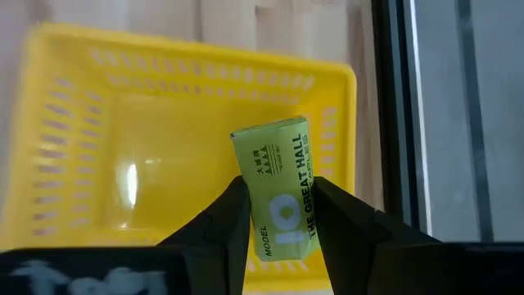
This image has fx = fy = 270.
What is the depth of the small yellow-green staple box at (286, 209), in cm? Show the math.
Physical span ≈ 5.4 cm
Endpoints: (267, 123), (297, 259)
Span in pixels = √((297 - 267)² + (259 - 123)²) = 139 px
Distance = focal length × physical span / span in pixels = 270 × 5.4 / 139 = 10.5 cm
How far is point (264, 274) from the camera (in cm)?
13.3
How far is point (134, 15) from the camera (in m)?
0.178
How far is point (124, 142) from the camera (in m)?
0.170
